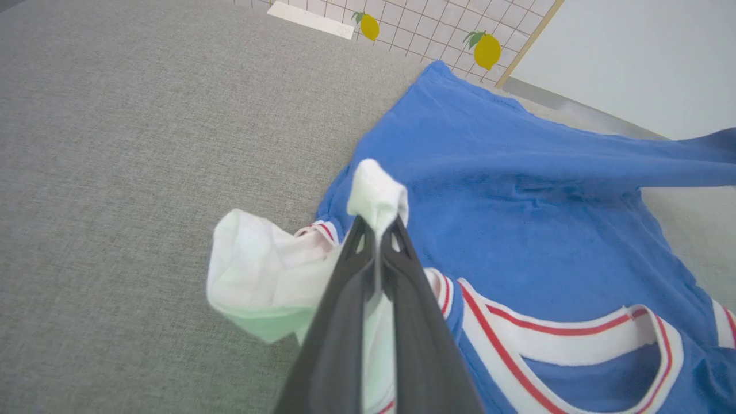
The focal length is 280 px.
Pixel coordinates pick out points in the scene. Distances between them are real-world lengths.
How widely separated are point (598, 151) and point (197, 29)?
411mm

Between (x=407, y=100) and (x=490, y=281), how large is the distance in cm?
17.8

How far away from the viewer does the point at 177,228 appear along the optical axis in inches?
6.15

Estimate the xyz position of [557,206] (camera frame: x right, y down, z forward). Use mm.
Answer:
(169, 10, 243)

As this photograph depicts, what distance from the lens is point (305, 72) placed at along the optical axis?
0.854ft

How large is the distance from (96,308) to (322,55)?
0.27 metres

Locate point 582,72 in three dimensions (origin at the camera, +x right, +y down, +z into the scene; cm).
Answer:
(77.3, -44.2, 97.1)

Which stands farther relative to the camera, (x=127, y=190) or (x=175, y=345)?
(x=127, y=190)

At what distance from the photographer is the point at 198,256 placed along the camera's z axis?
15.2 cm

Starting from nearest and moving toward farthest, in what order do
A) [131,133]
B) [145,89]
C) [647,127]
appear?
[131,133] → [145,89] → [647,127]

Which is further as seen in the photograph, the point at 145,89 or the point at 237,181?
the point at 145,89

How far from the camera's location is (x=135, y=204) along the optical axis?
0.16 m

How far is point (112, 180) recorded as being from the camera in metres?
0.16

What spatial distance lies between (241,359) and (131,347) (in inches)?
1.99

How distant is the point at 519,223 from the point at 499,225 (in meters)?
0.02

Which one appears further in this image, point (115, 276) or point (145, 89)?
point (145, 89)

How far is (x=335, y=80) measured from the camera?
0.875ft

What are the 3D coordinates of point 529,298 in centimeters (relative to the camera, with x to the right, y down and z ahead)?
(11.1, 7.0, 18.8)

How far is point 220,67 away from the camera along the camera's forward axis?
0.771ft

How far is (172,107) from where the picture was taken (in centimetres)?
19.9

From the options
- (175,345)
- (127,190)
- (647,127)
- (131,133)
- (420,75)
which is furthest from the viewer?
(647,127)

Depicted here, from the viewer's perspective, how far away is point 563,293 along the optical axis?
0.20 metres

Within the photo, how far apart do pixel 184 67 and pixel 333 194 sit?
0.553ft
